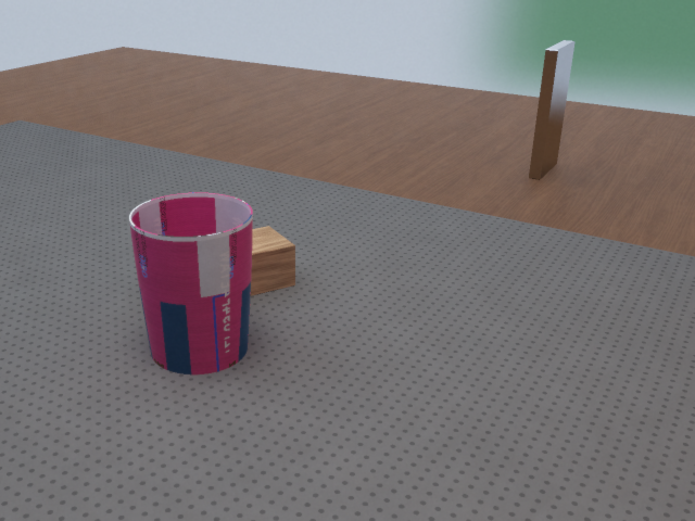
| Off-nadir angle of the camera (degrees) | 65° |
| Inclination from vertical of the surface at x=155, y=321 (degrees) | 4° |
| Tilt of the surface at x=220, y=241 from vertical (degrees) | 2° |
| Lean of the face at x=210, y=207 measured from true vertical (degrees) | 2° |
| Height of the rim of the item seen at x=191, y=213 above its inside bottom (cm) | 11.4 centimeters |
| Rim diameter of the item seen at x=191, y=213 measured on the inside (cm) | 9.2 centimeters |
